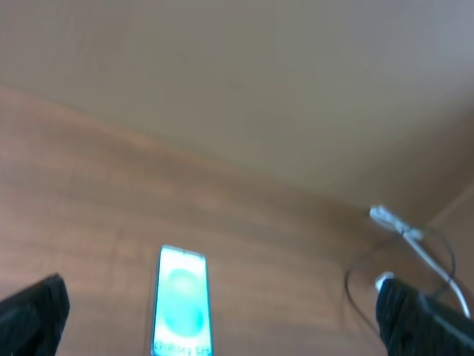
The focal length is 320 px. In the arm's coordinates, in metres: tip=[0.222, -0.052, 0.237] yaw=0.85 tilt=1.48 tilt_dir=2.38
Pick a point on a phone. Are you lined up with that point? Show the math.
Phone: at (182, 322)
Where the gripper would land if lowered vertically: below the image
Offset right in the image ≈ 0.074 m
Offset up in the image ≈ 0.160 m
Image right, in the arm's axes = (cos(yaw), sin(yaw)) = (cos(0.85), sin(0.85)) = (0.660, 0.751)
Image up, in the arm's axes = (-sin(yaw), cos(yaw)) = (-0.751, 0.660)
Move = offset right × image right + offset up × image up = 0.074 × (0.660, 0.751) + 0.160 × (-0.751, 0.660) = (-0.071, 0.161) m
Target = tip + move = (0.222, -0.052) + (-0.071, 0.161) = (0.151, 0.109) m
Distance to move = √((-0.071)² + 0.161²) = 0.176 m
Lined up (within 0.02 m)? 0.176 ≥ 0.02, so no
